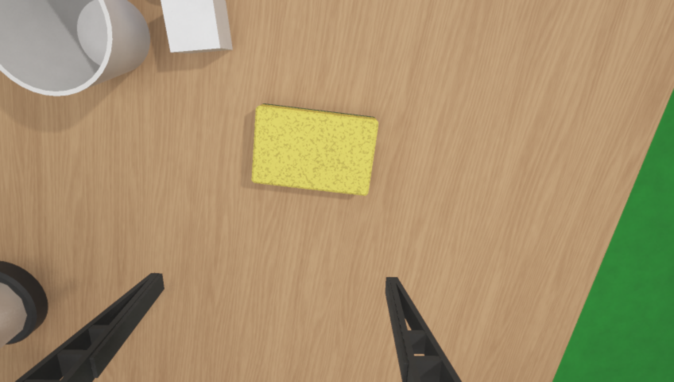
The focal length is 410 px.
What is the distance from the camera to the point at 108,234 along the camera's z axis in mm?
408

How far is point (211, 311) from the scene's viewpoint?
43.4cm

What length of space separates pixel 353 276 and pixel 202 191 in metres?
0.17

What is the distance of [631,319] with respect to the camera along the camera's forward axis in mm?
1334

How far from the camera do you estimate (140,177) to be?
0.39m

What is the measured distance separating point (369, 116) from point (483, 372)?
315mm

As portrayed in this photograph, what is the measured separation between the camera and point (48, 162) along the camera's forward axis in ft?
1.27

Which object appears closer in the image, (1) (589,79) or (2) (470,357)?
(1) (589,79)

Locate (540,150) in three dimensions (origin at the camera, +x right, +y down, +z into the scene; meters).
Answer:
(0.191, -0.038, 0.380)

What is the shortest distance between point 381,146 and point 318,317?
0.20 meters

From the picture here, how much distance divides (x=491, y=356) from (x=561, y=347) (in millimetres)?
76

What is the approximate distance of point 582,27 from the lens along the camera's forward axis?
34.8 centimetres

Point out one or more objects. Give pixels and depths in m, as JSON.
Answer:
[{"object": "block", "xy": [197, 25], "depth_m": 0.313}, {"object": "cup", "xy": [70, 43], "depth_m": 0.341}, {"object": "sponge", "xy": [313, 149], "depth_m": 0.355}]

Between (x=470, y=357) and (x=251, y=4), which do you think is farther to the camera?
(x=470, y=357)

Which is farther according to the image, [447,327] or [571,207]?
[447,327]

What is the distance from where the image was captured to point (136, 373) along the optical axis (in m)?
0.46

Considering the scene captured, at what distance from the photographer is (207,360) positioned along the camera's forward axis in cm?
45.3

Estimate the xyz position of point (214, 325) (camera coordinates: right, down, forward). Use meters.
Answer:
(-0.133, 0.145, 0.439)
